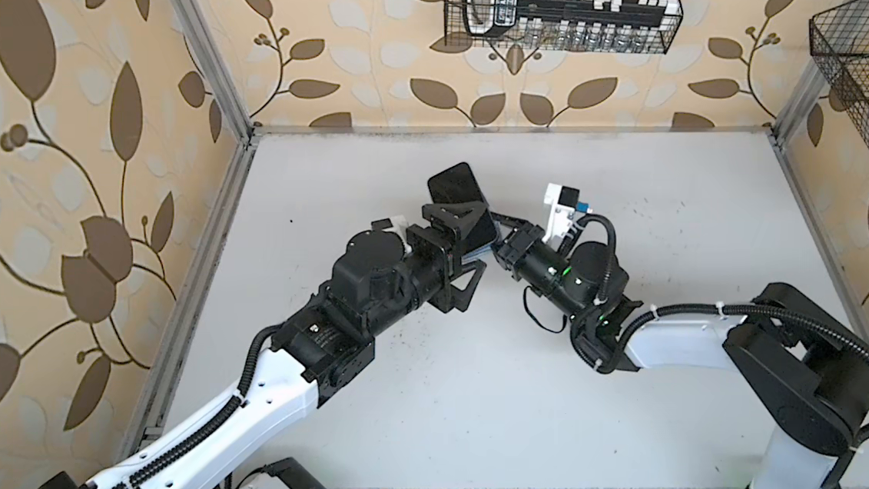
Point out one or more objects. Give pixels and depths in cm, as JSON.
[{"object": "black tool with white bits", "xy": [578, 11], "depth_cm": 83.9}]
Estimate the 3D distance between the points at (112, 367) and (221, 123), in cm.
54.3
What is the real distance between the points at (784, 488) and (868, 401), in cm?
17.7
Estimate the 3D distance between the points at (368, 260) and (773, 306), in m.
0.393
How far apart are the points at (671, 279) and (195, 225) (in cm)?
89.0
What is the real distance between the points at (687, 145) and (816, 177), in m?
0.263
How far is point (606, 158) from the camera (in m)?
1.201
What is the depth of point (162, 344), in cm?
97.6
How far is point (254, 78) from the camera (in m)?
1.165
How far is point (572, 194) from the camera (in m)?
0.786
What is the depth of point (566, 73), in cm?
114.2
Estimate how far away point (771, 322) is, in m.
0.543
